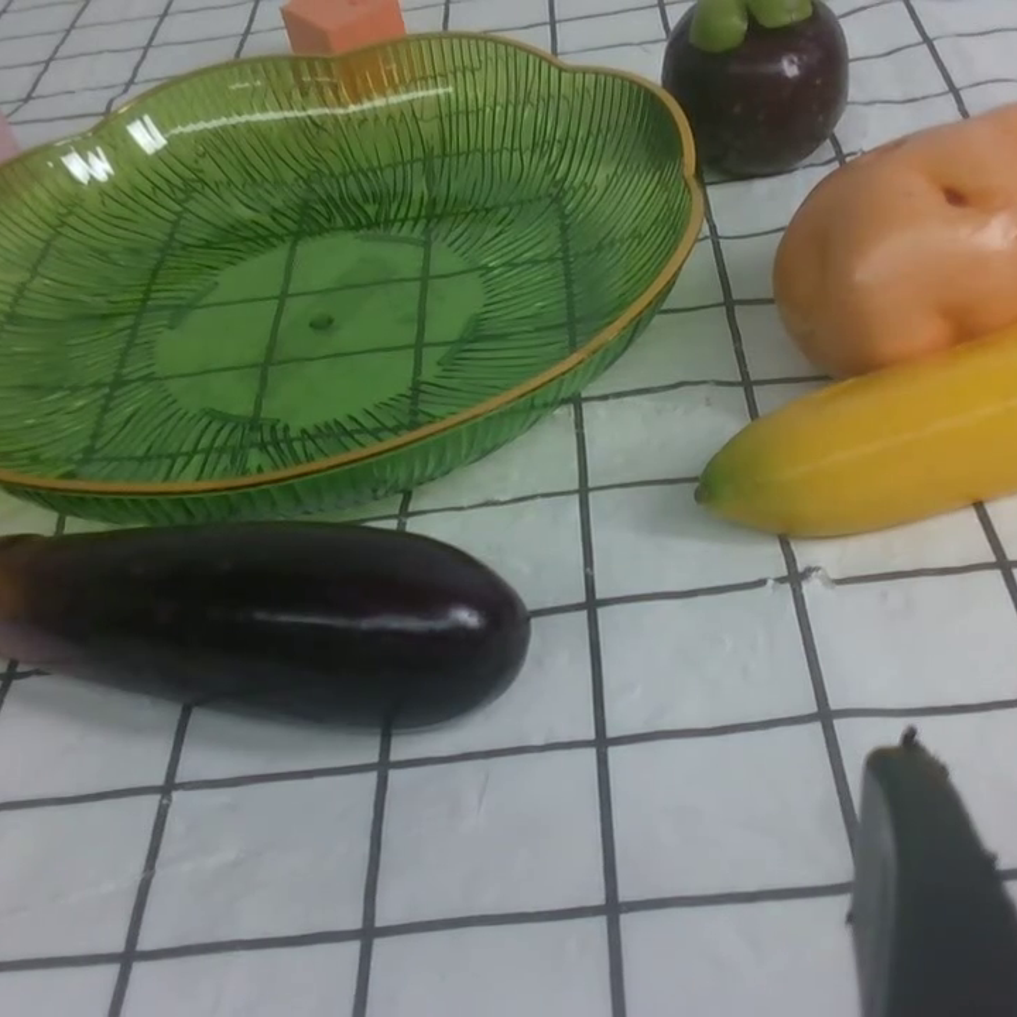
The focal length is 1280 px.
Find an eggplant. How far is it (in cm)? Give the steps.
Position in the image: (325, 623)
Edges: (213, 706), (232, 524)
Apparent span = √((232 − 213)² + (706 − 524)²) = 183 px
Real span ≈ 4.0 cm
Depth = focal length × real span ÷ apparent span = 1280 × 4.0 ÷ 183 = 28.0 cm
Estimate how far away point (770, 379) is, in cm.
36.1
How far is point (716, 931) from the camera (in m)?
0.243
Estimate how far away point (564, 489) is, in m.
0.339
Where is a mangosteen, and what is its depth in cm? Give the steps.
Position in the image: (759, 51)
Edges: (665, 88), (846, 88)
Apparent span = 846 − 665 = 181 px
Real span ≈ 5.9 cm
Depth = focal length × real span ÷ apparent span = 1280 × 5.9 ÷ 181 = 41.7 cm
